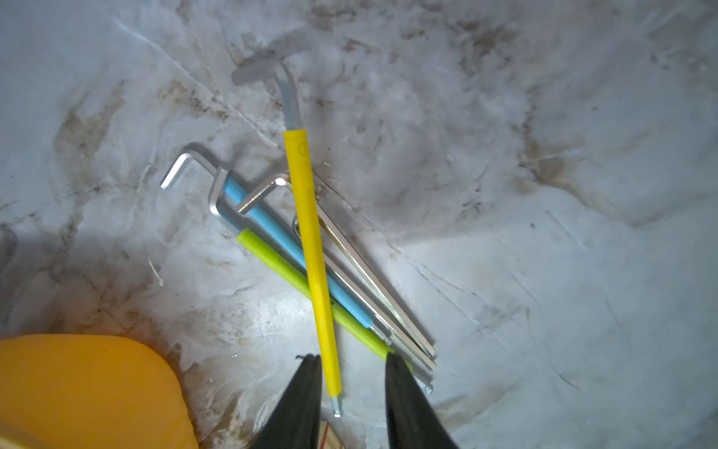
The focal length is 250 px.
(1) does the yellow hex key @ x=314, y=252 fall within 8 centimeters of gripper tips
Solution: yes
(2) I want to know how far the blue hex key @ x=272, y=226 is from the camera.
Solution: 13.0 centimeters
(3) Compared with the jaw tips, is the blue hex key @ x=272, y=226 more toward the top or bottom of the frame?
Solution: top
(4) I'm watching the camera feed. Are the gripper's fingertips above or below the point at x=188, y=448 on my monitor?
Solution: above
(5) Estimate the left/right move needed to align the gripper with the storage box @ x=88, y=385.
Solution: 13.2 centimeters to the left
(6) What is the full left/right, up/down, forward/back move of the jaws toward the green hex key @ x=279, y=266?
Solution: 4.1 centimeters to the left, 0.9 centimeters up, 4.7 centimeters forward
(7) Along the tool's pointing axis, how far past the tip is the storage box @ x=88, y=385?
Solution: 1.4 centimeters
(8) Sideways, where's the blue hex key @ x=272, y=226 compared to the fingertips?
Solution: 4.3 centimeters to the left
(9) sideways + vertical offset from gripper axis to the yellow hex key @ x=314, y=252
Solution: 2.0 centimeters to the left, 2.4 centimeters up
